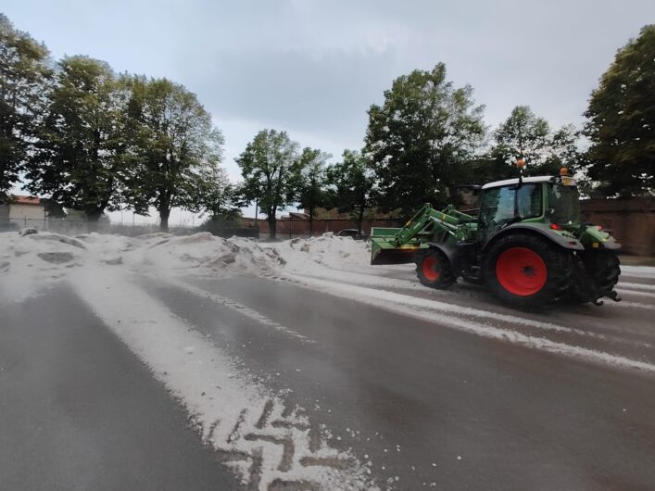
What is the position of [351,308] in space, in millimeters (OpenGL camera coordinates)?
(381, -990, -5129)

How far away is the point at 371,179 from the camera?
27.8 metres

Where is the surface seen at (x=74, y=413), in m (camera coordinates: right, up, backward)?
(-1.70, -1.13, -2.18)

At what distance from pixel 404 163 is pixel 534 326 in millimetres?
19826

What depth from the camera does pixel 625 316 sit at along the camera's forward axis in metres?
4.83

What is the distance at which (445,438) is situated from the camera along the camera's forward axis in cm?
200

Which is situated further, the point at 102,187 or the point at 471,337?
the point at 102,187

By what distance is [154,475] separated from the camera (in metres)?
1.67

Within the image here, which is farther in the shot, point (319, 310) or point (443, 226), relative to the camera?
point (443, 226)

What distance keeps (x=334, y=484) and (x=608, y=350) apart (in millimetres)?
3507

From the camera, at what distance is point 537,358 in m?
3.24

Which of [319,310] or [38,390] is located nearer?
[38,390]

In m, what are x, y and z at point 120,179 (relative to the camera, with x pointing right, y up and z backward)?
(-14.84, 4.76, -23.27)

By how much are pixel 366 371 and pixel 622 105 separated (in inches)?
812

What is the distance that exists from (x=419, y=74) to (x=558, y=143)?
38.2ft

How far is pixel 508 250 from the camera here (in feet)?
17.6

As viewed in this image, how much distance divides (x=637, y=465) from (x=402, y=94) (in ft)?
80.5

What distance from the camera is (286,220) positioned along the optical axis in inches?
1467

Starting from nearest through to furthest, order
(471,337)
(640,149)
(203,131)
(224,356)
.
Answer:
(224,356)
(471,337)
(640,149)
(203,131)

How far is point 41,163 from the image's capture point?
75.2ft

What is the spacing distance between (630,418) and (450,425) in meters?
1.31

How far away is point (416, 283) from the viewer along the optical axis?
291 inches

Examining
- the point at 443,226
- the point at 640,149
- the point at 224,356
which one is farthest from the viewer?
the point at 640,149
